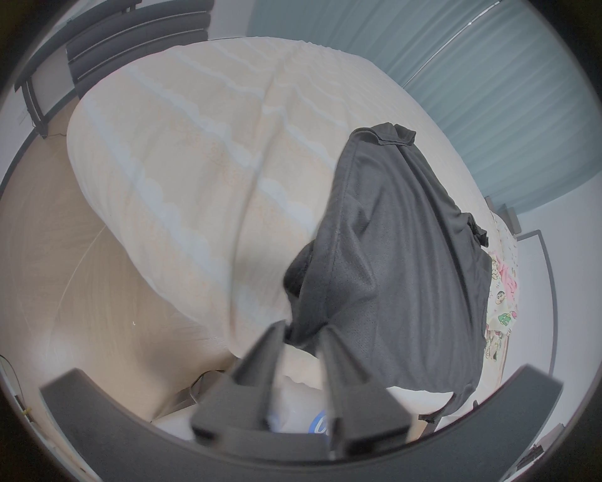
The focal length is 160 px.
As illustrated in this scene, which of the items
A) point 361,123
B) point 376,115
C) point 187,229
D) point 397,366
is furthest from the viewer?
point 376,115

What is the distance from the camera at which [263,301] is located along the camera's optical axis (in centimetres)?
10.1

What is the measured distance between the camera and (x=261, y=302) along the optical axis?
0.328 feet

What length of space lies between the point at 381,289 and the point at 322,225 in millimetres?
81

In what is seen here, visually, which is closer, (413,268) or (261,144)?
(261,144)

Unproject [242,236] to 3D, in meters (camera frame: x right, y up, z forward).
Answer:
(-0.039, 0.003, 0.105)

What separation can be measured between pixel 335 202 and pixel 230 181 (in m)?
0.086

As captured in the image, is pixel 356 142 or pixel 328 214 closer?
pixel 328 214

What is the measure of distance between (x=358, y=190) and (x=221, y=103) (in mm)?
168

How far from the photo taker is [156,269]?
87mm

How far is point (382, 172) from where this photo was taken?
190 mm

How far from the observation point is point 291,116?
0.156 m

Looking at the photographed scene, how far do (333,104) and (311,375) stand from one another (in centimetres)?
33.3

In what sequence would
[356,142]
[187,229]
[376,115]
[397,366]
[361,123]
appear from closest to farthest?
[187,229]
[397,366]
[356,142]
[361,123]
[376,115]

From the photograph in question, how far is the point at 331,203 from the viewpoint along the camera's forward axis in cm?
13.8

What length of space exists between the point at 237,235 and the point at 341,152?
14.5cm

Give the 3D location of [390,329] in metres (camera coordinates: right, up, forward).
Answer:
(0.084, -0.082, 0.127)

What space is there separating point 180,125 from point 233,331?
0.173m

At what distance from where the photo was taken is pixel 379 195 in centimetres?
17.1

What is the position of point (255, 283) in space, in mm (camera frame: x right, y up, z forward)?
(-29, -28, 102)

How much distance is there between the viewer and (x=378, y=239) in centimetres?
15.1

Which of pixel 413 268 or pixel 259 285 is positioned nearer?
pixel 259 285

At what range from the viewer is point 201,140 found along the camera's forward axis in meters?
0.108
